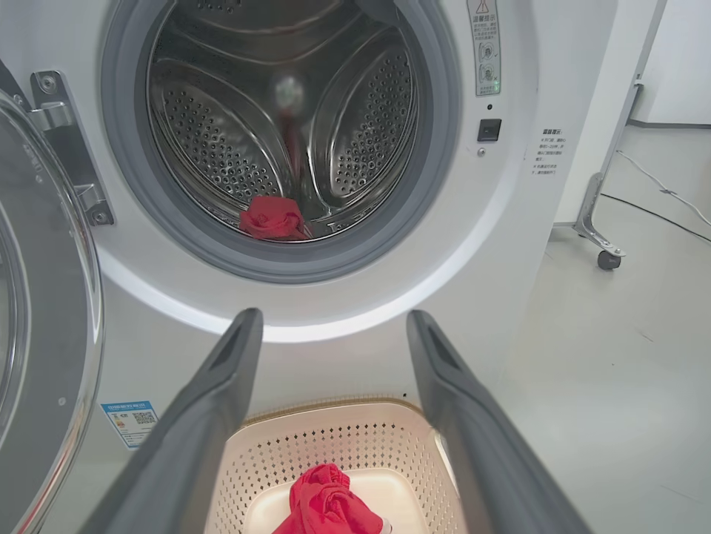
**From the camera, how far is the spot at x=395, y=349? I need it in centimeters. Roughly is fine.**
47 centimeters

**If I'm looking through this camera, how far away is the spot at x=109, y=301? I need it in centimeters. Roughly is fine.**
37 centimeters

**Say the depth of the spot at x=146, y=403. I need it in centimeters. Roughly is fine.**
45 centimeters

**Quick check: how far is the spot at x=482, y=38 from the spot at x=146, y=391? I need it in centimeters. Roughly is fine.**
53 centimeters

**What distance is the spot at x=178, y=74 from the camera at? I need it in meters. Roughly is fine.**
0.60 meters

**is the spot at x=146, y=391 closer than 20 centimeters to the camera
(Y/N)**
N

